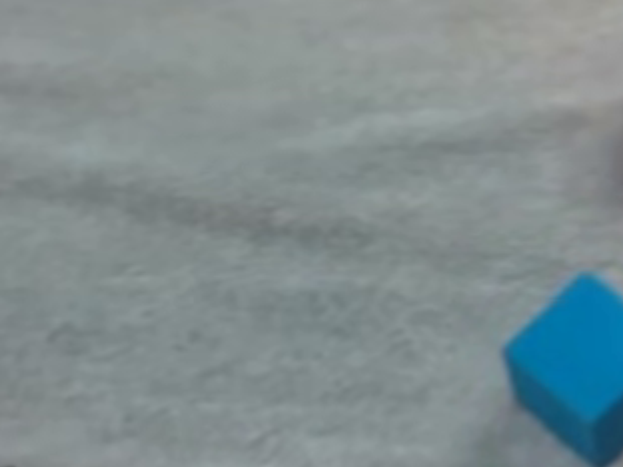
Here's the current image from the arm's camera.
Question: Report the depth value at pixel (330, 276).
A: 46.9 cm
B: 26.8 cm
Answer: A

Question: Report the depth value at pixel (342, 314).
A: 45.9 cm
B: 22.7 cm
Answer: A

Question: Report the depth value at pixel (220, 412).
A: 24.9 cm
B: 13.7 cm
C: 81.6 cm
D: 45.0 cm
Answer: D

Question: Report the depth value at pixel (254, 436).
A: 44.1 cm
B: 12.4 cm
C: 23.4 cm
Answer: A

